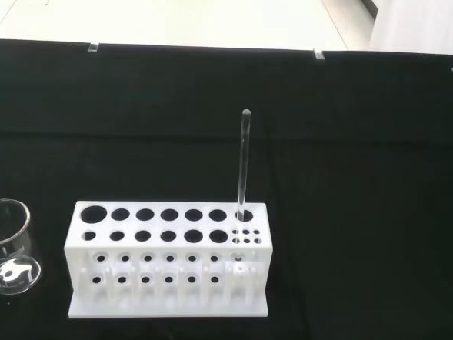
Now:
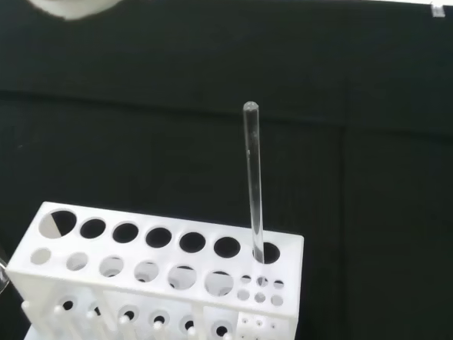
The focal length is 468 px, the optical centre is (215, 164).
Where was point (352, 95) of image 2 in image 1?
[270, 118]
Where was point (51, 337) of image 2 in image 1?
[93, 299]
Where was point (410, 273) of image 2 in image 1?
[329, 228]
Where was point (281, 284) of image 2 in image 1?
[258, 231]
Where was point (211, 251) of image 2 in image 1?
[208, 218]
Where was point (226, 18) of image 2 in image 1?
[163, 65]
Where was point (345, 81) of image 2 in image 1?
[263, 108]
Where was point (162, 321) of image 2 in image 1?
[170, 280]
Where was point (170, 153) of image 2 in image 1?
[145, 168]
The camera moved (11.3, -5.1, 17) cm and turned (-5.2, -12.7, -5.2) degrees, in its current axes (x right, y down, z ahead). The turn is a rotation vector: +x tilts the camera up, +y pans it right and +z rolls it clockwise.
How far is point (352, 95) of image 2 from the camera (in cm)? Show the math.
In image 1: (270, 118)
Lens distortion: small
Corrected for the turn = (270, 118) rotated by (5.2, 12.7, 5.2) degrees = (388, 81)
Disparity in x = 388 - 352 = 36 px
Pixels from centre = 388 - 215 = 173 px
Depth = (focal length × move right - pixels from centre × move ahead) / disparity = (468 × 11.3 - 173 × 17) / 36 = (5288.4 - 2941) / 36 = 2347.4 / 36 = 65.2 cm
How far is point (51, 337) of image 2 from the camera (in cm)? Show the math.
In image 1: (93, 299)
Lens distortion: small
Corrected for the turn = (93, 299) rotated by (5.2, 12.7, 5.2) degrees = (192, 244)
Disparity in x = 192 - 51 = 141 px
Pixels from centre = 192 - 215 = -23 px
Depth = (focal length × move right - pixels from centre × move ahead) / disparity = (468 × 11.3 - (-23) × 17) / 141 = (5288.4 - (-391)) / 141 = 5679.4 / 141 = 40.3 cm
